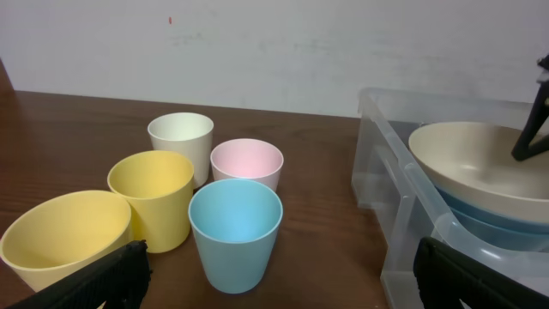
Taking error as where the robot ended minus where it should be, in image x increasing rightward: if it should be at the yellow cup near (149, 178) but ended at the pink cup near (244, 158), is the error positive or negative? Answer: Positive
In this photo, which edge of the pink cup near (244, 158) faces toward the yellow cup near (149, 178): left or right? Answer: Left
Is more or less of the container near (401, 110) found on the photo's right half than on its left half? Answer: More
